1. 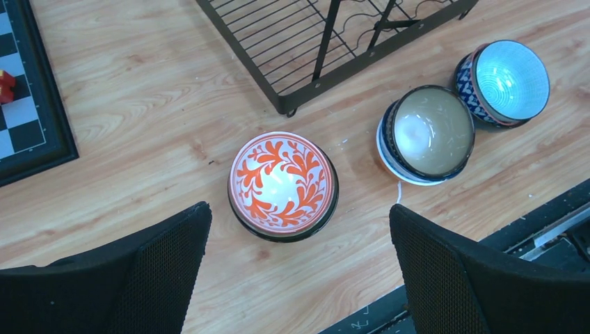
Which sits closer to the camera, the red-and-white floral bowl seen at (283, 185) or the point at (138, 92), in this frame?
the red-and-white floral bowl seen at (283, 185)
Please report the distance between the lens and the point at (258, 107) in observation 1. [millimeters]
around 449mm
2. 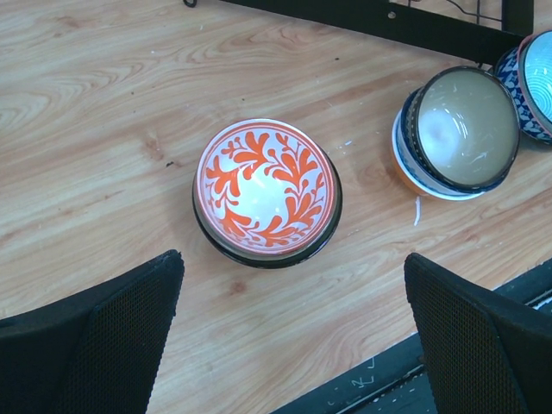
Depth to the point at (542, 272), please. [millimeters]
around 396mm
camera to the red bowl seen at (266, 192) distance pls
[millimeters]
around 349mm
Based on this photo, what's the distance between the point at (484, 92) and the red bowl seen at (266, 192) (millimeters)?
around 228mm
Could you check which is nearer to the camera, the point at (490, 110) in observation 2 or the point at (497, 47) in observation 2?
the point at (490, 110) in observation 2
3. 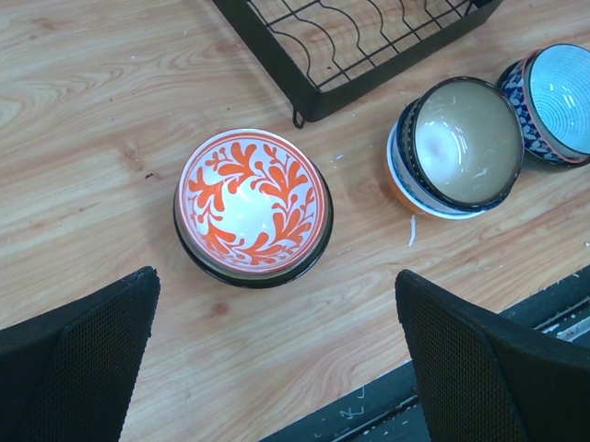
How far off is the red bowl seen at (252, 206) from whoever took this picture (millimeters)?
around 348mm
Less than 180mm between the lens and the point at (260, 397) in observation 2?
nope
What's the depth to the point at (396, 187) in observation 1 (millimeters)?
around 431mm
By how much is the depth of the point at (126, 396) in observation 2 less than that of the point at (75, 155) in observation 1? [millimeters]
299mm
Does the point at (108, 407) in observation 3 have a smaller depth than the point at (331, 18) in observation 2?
yep
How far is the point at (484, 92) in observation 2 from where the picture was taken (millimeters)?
around 344mm
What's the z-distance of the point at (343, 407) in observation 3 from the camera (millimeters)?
around 356mm
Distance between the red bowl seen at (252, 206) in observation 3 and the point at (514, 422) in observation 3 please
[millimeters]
around 287mm
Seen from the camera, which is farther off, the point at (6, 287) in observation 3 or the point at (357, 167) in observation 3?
the point at (357, 167) in observation 3
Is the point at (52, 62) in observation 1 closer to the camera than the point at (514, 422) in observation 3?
nope
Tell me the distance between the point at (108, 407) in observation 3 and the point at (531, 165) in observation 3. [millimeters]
around 494mm
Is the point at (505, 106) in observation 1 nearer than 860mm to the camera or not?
yep
